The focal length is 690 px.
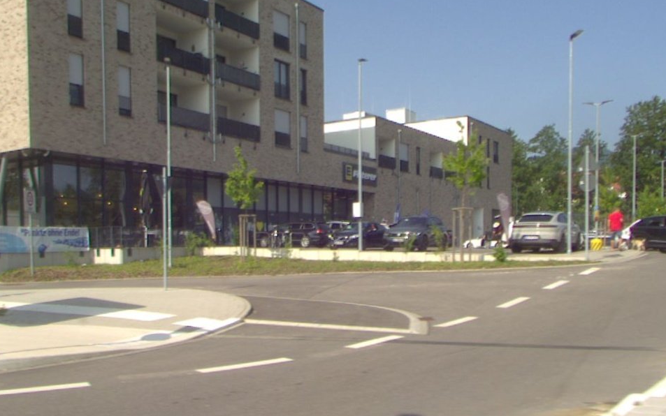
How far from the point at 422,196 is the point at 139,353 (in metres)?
55.3

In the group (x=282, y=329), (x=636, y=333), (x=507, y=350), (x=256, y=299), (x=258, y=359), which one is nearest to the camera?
(x=258, y=359)

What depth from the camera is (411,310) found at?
1592 centimetres

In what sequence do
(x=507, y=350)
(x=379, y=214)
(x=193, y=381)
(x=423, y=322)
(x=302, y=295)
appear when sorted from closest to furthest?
(x=193, y=381)
(x=507, y=350)
(x=423, y=322)
(x=302, y=295)
(x=379, y=214)

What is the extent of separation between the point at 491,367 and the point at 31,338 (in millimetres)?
7659

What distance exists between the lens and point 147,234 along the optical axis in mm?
32757

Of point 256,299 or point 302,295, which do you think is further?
point 302,295

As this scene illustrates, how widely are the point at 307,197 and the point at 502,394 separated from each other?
146 feet

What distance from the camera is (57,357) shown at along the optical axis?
9787 millimetres

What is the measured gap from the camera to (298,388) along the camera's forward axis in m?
7.84

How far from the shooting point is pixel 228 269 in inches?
1070

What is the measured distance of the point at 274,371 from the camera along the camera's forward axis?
29.3 feet

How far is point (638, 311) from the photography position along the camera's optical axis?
47.4 ft

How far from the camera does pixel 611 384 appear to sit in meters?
7.96

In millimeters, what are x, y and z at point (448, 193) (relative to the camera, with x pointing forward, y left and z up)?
(69822, -11477, 1263)

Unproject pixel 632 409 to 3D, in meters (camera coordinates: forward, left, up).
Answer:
(6.08, -2.64, -1.71)

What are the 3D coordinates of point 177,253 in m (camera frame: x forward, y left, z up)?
(31.92, 7.30, -2.04)

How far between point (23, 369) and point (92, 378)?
1.31 meters

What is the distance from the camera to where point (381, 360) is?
9.71 metres

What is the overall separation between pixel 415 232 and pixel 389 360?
818 inches

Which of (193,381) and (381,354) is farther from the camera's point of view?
(381,354)

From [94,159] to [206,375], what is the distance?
2841 cm

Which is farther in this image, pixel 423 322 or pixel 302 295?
pixel 302 295
